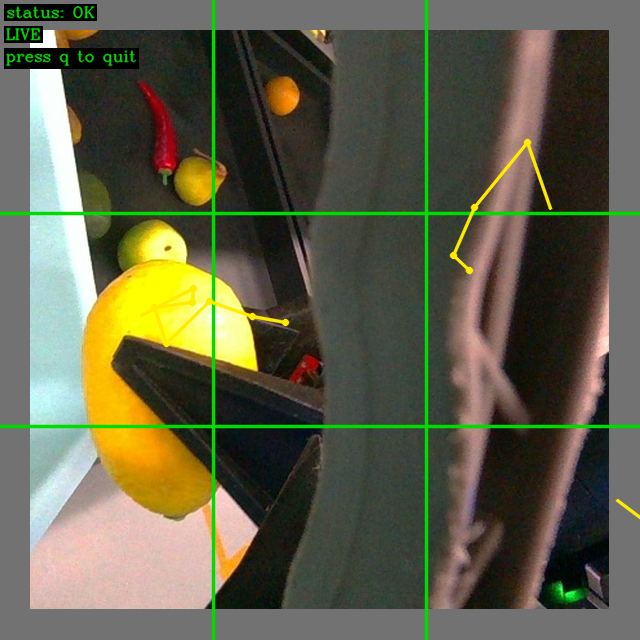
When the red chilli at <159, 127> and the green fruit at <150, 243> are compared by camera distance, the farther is the red chilli.
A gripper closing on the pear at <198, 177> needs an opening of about 3 inches.
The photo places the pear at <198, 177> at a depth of 30 inches.
